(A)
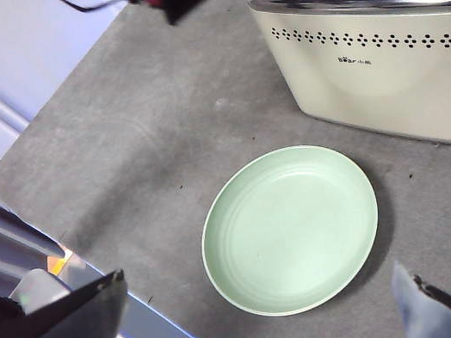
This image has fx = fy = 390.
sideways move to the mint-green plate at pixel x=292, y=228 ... right 0.032 m
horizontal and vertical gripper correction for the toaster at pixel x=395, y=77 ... right 0.115 m, up 0.054 m
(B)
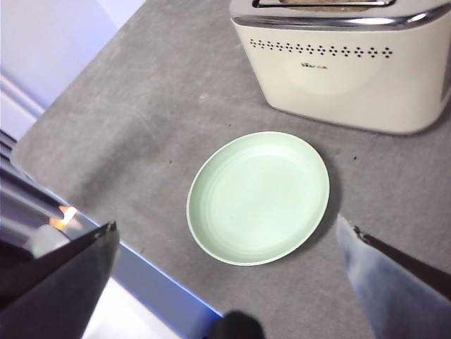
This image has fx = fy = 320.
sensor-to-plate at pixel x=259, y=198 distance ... 0.440 m
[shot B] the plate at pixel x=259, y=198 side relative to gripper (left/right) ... right
